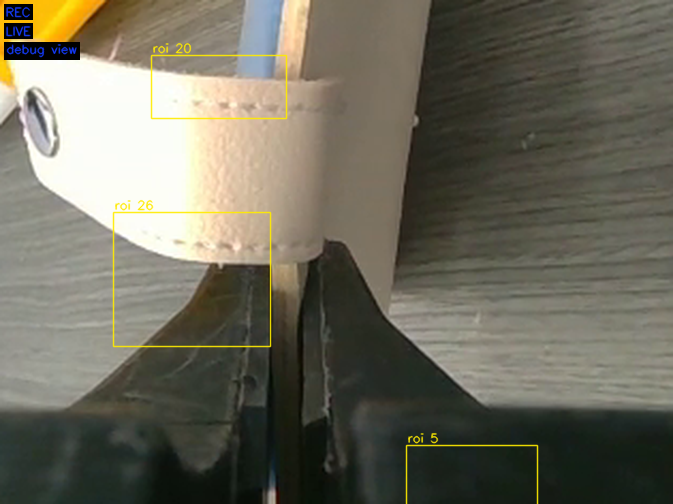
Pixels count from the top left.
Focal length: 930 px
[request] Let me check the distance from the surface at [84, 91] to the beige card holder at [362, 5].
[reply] 4.6 cm
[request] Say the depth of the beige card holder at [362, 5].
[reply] 13.4 cm
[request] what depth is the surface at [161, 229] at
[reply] 10.5 cm
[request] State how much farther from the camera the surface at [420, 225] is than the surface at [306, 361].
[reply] 16.4 cm
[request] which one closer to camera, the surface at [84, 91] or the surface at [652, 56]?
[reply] the surface at [84, 91]
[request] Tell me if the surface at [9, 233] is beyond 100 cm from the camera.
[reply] no
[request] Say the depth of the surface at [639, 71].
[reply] 20.6 cm
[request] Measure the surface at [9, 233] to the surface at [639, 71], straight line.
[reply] 35.1 cm
